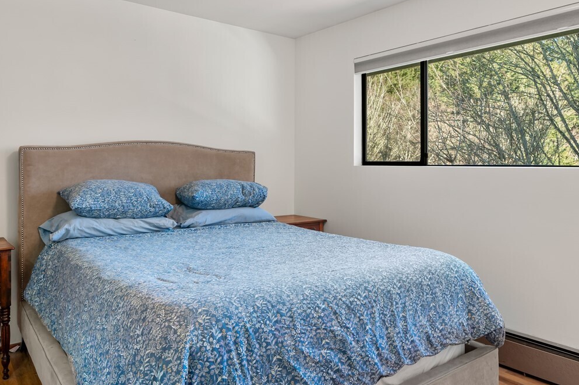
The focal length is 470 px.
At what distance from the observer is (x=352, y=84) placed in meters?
3.84

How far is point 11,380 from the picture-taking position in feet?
8.67

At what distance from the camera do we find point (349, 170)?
3912 mm

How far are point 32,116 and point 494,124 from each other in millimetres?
3010

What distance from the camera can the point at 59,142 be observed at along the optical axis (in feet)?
10.4

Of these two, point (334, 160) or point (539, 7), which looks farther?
point (334, 160)

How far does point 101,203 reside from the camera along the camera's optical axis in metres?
2.83

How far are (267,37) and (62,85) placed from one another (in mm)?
1836

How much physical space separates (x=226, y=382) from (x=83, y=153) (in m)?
2.34

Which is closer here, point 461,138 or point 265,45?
point 461,138

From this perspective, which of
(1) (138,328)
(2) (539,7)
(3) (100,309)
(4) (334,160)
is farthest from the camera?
(4) (334,160)

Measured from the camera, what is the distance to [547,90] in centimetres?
282

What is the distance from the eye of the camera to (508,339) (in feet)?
9.11

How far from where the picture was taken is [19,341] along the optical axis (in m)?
3.10

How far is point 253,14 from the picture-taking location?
3.69 metres

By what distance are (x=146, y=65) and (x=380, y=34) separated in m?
1.79

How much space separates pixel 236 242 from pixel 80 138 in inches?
57.0

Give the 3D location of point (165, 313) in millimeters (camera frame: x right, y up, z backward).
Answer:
(-366, -355, -1436)

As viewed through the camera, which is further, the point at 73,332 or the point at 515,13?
the point at 515,13

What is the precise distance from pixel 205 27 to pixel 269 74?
723mm

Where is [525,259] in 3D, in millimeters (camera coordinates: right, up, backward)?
(1373, -382, -2749)

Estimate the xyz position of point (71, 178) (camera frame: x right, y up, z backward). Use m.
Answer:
(-1.43, 0.10, -3.14)

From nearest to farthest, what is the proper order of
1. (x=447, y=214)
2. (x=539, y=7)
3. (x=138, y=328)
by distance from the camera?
(x=138, y=328), (x=539, y=7), (x=447, y=214)
